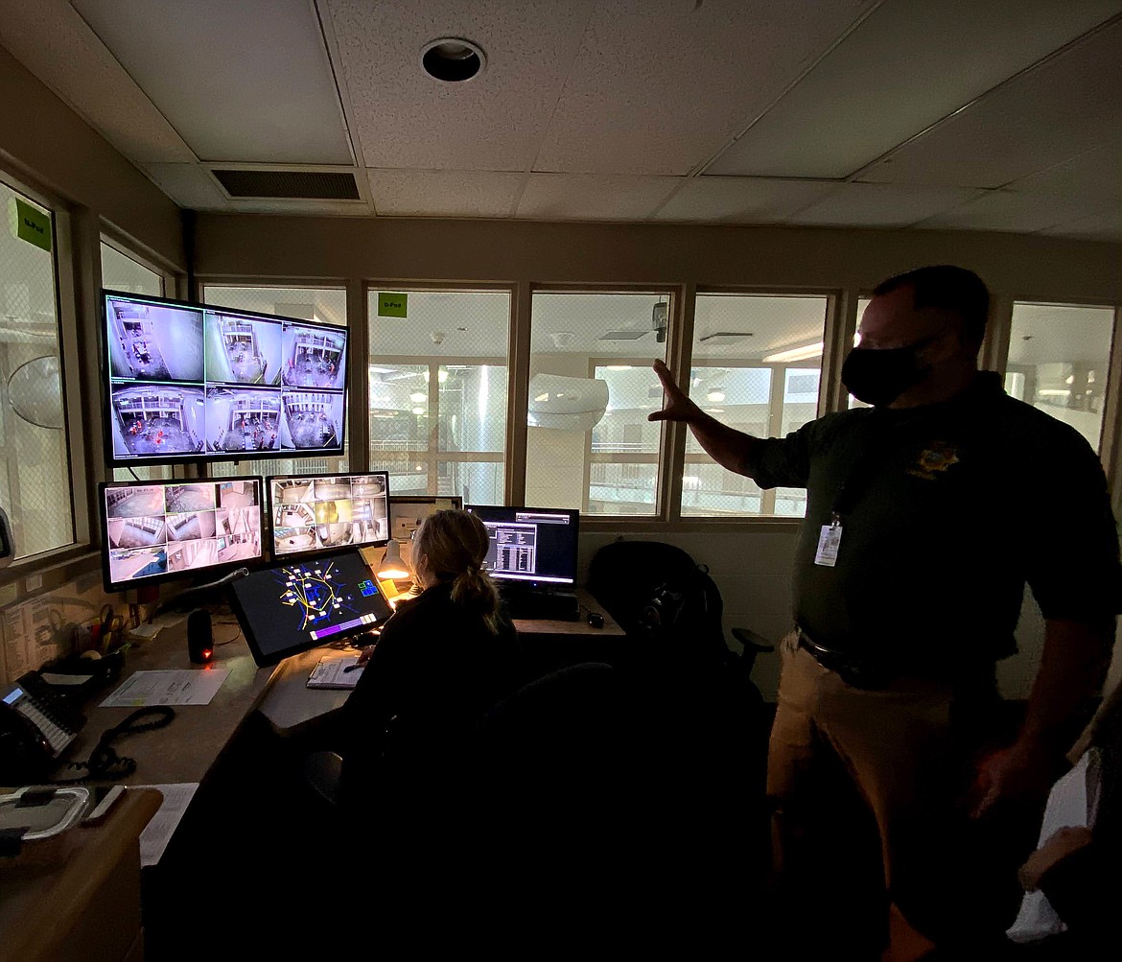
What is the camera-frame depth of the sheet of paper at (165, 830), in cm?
101.0
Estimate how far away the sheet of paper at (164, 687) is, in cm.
151.7
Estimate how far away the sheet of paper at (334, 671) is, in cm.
165.4
